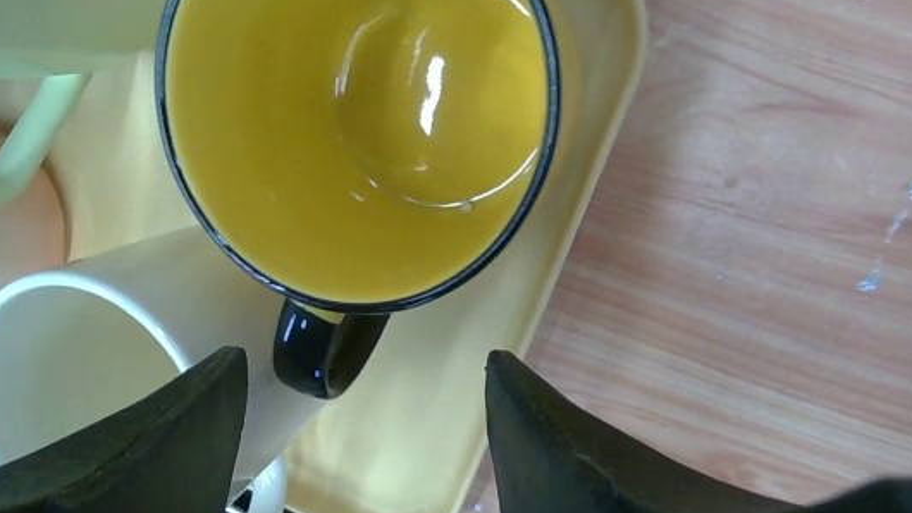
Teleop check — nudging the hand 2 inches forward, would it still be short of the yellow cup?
yes
